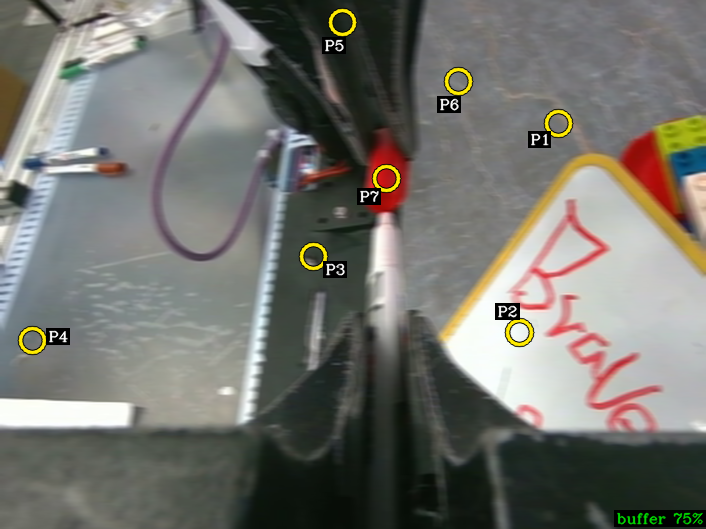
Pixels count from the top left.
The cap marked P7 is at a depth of 0.188 m.
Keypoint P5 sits 0.157 m from the camera.
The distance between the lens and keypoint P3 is 0.509 m.
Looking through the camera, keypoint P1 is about 0.467 m away.
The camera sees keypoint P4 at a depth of 0.619 m.
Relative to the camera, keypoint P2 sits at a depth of 0.310 m.
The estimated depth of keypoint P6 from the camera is 0.535 m.
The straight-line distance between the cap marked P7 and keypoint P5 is 0.052 m.
